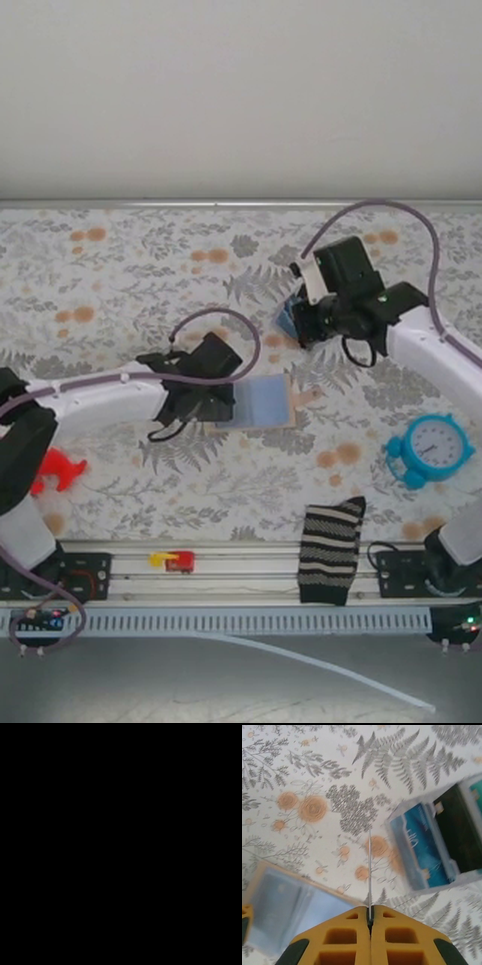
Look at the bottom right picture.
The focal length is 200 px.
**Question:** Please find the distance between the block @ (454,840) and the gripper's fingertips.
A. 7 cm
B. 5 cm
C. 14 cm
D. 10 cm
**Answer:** C

